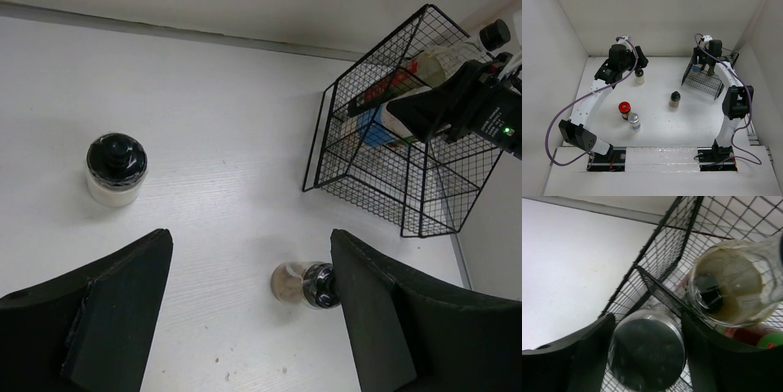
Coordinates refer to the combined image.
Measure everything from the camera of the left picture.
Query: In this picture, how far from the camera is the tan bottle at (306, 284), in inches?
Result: About 16.1 in
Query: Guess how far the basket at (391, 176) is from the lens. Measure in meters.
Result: About 0.659 m
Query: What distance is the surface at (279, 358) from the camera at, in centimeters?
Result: About 47.1 cm
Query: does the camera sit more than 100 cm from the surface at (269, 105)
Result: No
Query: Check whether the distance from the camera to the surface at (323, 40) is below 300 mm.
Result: No
